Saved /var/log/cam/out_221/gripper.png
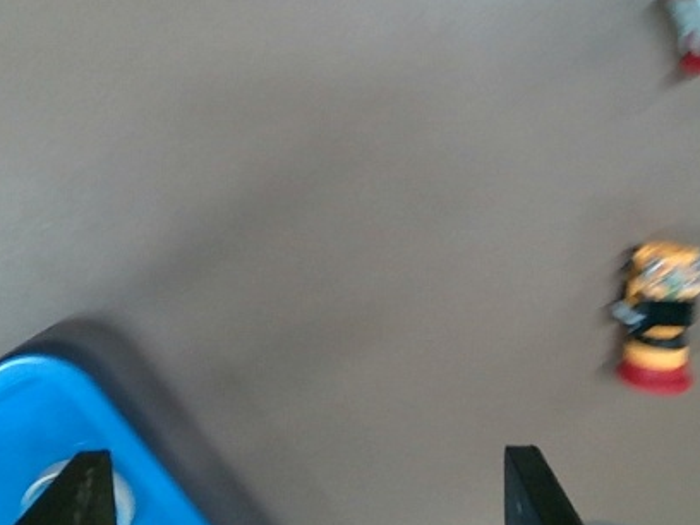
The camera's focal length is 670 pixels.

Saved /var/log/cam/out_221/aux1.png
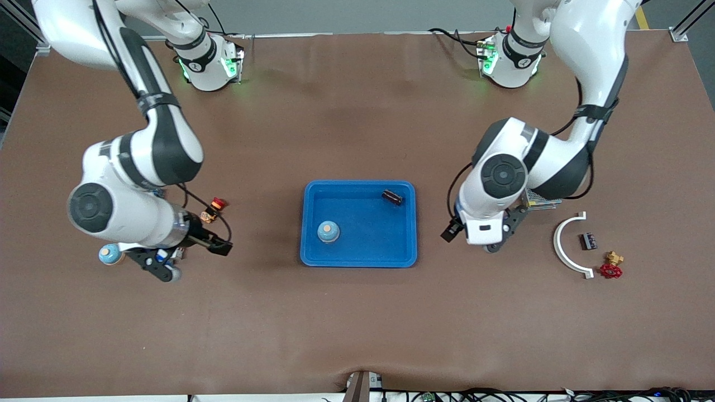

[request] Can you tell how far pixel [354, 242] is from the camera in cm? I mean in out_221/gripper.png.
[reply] 36.5 cm.
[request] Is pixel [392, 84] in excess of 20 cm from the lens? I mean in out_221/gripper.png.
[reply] Yep.
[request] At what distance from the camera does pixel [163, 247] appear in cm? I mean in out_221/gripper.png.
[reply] 36.9 cm.
